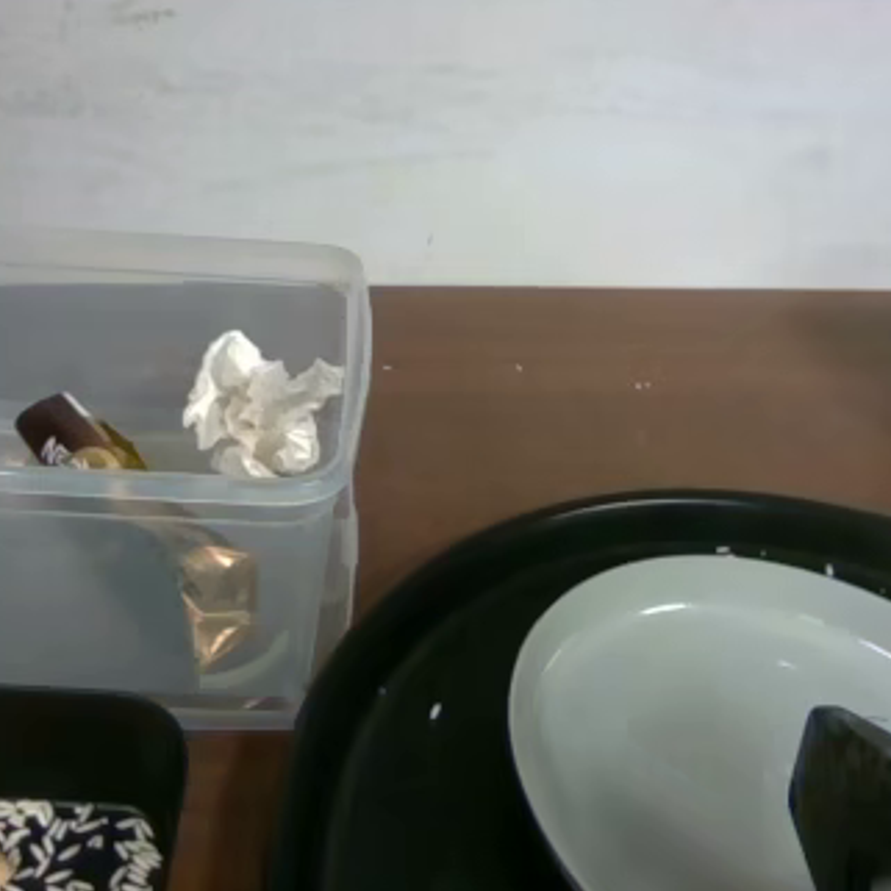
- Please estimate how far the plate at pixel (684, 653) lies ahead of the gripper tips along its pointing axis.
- 7.9 in
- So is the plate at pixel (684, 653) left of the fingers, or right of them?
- Right
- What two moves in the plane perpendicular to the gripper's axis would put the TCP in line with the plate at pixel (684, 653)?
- 4.8 in right, 5.9 in down
